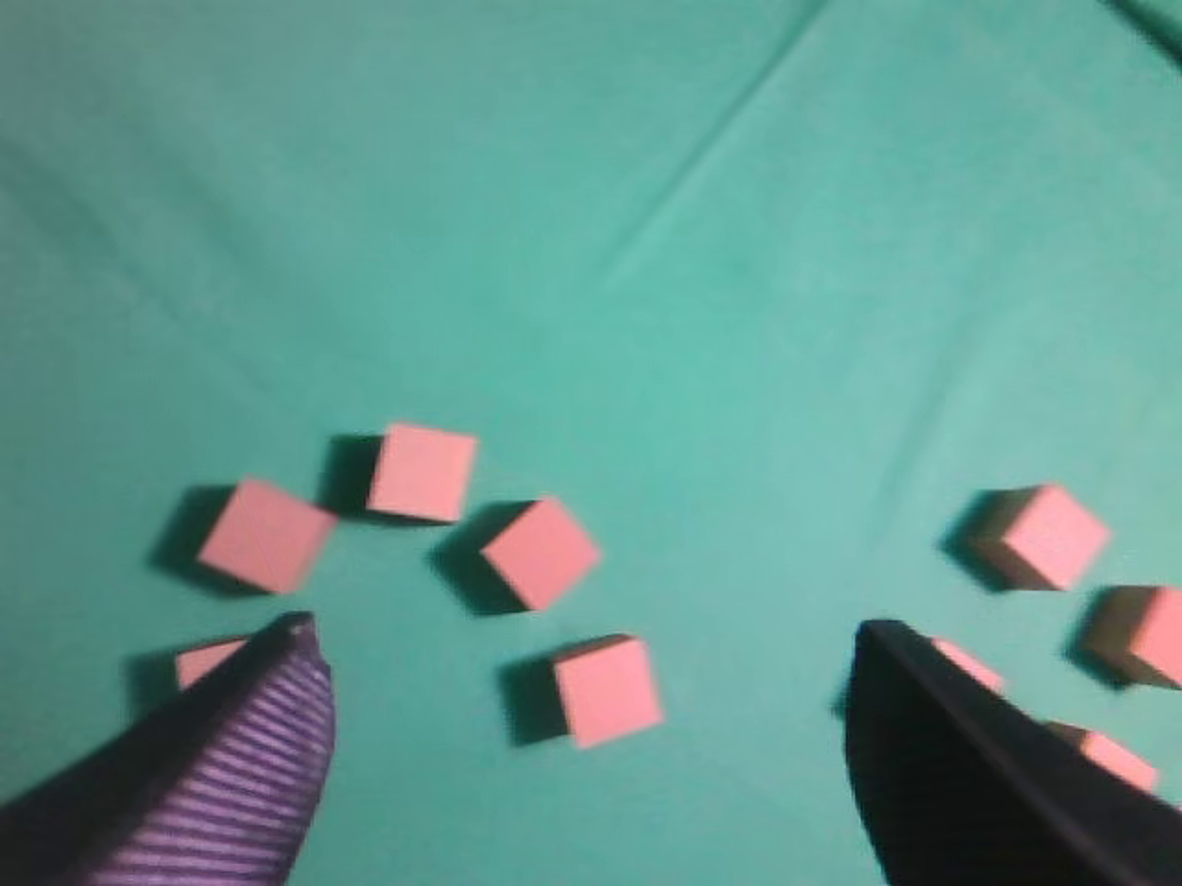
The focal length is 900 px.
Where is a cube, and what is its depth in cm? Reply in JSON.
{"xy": [604, 674], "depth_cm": 30.9}
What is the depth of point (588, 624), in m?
0.34
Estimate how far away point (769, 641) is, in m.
0.35
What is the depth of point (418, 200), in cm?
36.0
